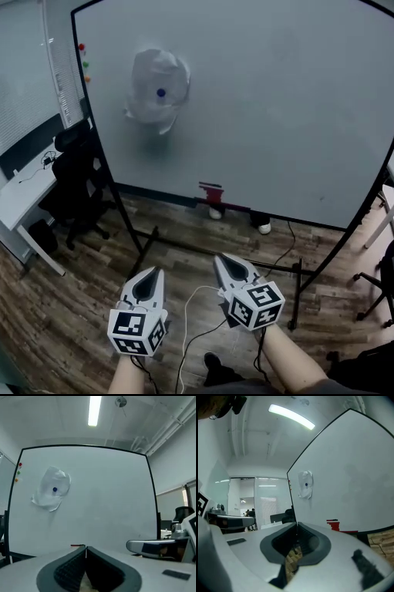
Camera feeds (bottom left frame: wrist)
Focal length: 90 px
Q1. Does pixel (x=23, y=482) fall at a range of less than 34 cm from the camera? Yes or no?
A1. no

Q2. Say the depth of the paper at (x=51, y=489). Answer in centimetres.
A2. 53.7 cm

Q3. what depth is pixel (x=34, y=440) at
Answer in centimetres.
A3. 226.3 cm

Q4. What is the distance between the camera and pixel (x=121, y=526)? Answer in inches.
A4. 22.5 in

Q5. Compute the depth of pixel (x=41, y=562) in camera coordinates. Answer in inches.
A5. 1.9 in

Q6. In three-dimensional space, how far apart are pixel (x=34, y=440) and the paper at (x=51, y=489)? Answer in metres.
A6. 3.112 m

